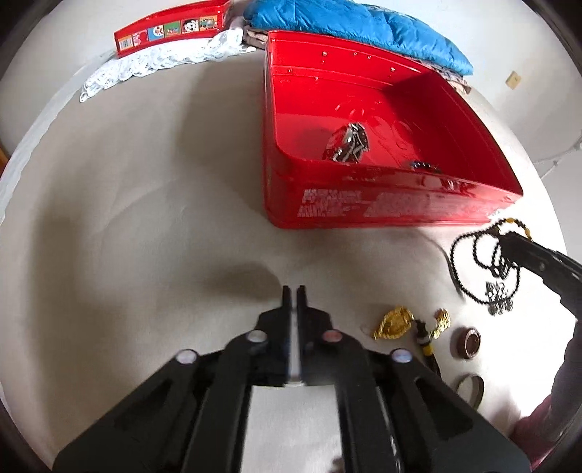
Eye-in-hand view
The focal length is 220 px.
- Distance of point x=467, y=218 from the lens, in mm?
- That's 159 mm.
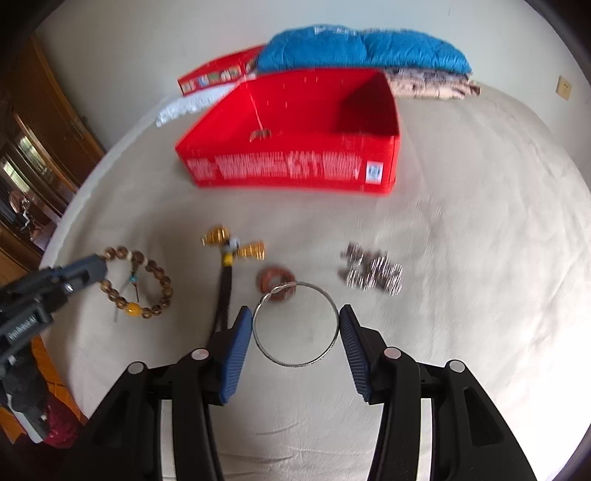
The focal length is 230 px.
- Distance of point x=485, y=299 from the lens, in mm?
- That's 142 mm.
